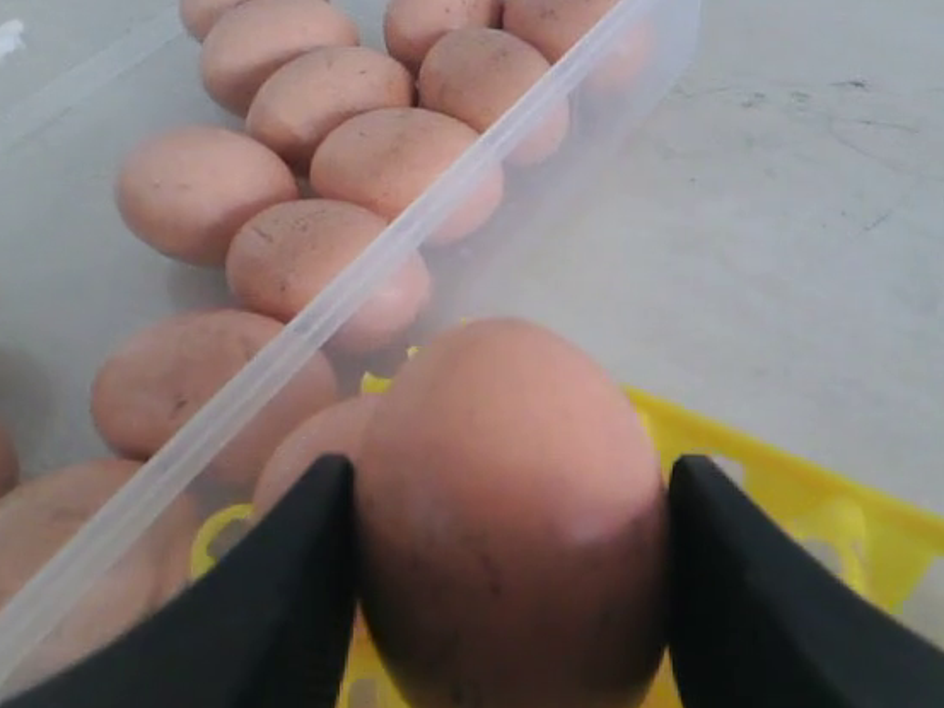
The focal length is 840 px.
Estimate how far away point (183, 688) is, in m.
0.07
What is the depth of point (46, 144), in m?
0.34
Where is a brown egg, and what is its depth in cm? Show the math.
Location: (192, 183)
Edges: (142, 238), (253, 140)
Apparent size = √((253 - 142)² + (238 - 140)²) = 148 px
Actual size ≈ 4.3 cm
Distance = focal length · actual size / apparent size = 840 · 4.3 / 148 = 24.4 cm
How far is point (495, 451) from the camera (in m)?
0.10
